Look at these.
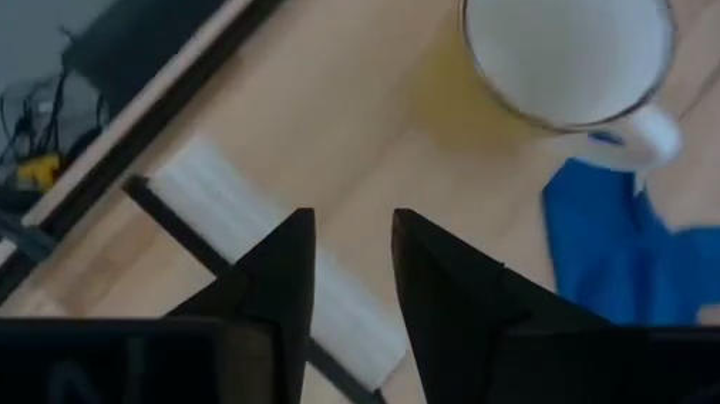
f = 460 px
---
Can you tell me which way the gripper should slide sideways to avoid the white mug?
left

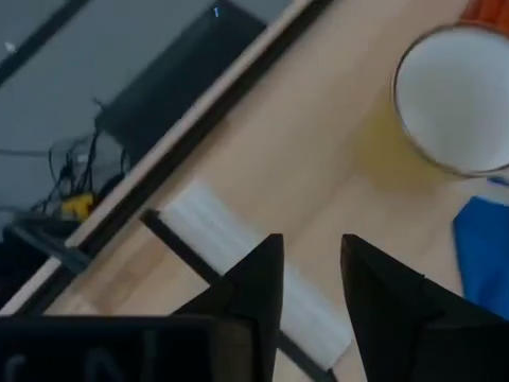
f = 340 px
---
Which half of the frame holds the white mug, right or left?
right

